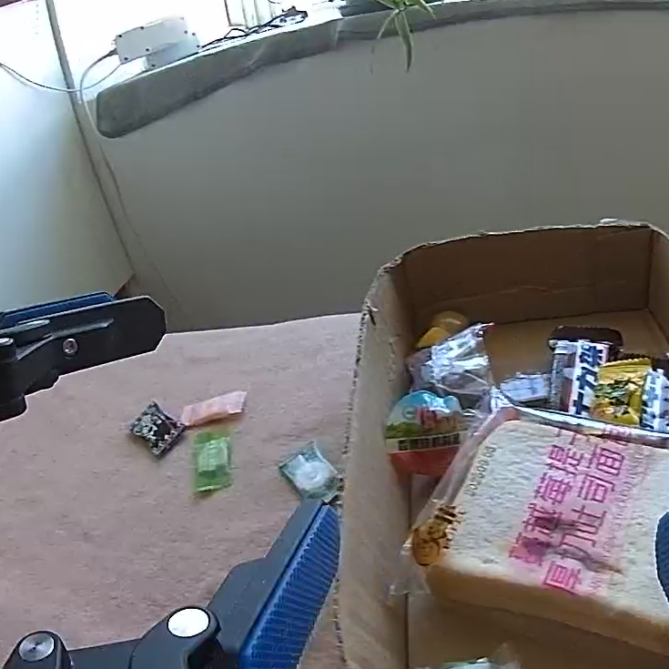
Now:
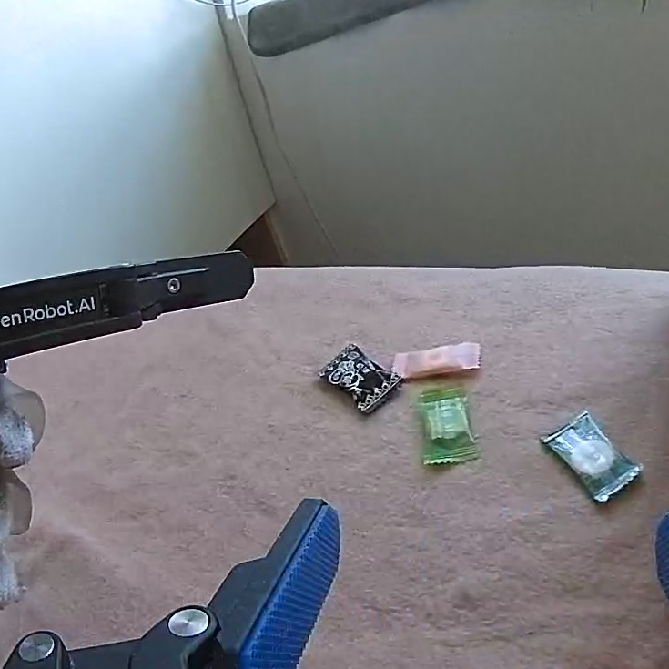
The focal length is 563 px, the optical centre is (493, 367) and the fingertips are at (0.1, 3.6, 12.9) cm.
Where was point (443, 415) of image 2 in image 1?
[209, 452]
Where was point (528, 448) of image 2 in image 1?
[268, 473]
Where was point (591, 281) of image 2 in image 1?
[340, 327]
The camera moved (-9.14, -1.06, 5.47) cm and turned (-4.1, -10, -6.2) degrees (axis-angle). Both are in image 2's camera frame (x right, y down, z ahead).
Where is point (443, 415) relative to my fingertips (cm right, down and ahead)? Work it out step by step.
Match in image 1: (209, 452)
Lens distortion: too large to triangulate
Estimated depth ≈ 27.2 cm
Right of the camera = (x - centre x) * depth / focal length = (443 - 493) * 27.2 / 563 = -2.4 cm
Down from the camera = (y - centre y) * depth / focal length = (415 - 367) * 27.2 / 563 = 2.3 cm
From the fingertips = (right, down, depth) - fingertips = (-2.4, 2.3, 27.2) - (0.1, 3.6, 12.9) = (-2.5, -1.3, 14.3) cm
Would the fingertips close on that exact spot? no
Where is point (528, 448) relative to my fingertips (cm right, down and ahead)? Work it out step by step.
Match in image 1: (268, 473)
Lens distortion: too large to triangulate
Estimated depth ≈ 25.3 cm
Right of the camera = (x - centre x) * depth / focal length = (528 - 493) * 25.3 / 563 = 1.6 cm
Down from the camera = (y - centre y) * depth / focal length = (448 - 367) * 25.3 / 563 = 3.6 cm
From the fingertips = (right, down, depth) - fingertips = (1.6, 3.6, 25.3) - (0.1, 3.6, 12.9) = (1.5, 0.0, 12.4) cm
Would the fingertips close on that exact spot? no
